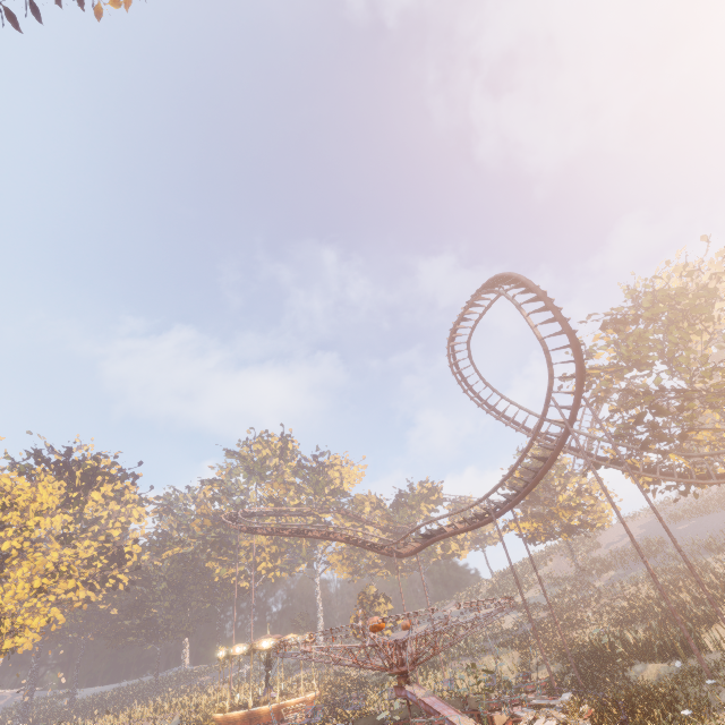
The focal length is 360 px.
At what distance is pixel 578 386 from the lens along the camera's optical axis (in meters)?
19.1

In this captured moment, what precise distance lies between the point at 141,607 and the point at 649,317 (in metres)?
74.7

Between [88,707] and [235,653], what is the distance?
55.8m

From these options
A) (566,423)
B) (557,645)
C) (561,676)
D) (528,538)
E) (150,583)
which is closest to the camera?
(566,423)

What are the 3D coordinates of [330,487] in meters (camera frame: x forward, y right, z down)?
(74.62, -6.65, 25.77)

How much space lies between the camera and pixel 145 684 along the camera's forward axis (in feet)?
207

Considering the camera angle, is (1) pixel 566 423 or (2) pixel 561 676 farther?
(2) pixel 561 676

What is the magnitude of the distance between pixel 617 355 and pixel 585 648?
1902 centimetres

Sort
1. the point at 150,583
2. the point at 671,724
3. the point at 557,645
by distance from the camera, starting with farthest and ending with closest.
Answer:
the point at 150,583
the point at 557,645
the point at 671,724

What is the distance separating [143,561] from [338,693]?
194 ft

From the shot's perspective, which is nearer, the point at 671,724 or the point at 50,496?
the point at 671,724

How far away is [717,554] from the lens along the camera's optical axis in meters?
32.8

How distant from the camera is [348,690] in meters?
32.3

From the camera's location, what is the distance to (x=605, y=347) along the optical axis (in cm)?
2483

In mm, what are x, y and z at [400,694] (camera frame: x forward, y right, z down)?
(13742, 1439, 12604)

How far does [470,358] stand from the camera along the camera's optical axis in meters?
32.0

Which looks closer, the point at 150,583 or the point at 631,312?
the point at 631,312

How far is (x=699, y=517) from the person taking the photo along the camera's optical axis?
50.4 m

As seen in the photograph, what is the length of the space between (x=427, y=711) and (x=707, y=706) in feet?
27.7

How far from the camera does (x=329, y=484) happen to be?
71625mm

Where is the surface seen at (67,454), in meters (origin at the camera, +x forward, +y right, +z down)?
(51.97, -42.31, 13.24)

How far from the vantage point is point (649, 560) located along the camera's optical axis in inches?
1625

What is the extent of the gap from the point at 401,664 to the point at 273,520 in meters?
56.6
